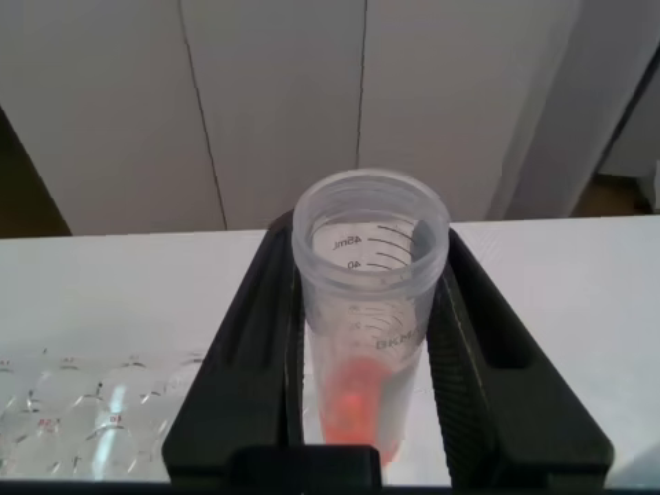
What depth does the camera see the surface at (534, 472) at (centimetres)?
6 cm

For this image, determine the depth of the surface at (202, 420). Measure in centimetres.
7 cm

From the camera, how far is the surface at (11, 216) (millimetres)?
1607 mm

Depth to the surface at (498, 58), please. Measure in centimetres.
84 cm

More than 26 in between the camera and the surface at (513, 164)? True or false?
true

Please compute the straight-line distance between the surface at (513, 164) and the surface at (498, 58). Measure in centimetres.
23 cm

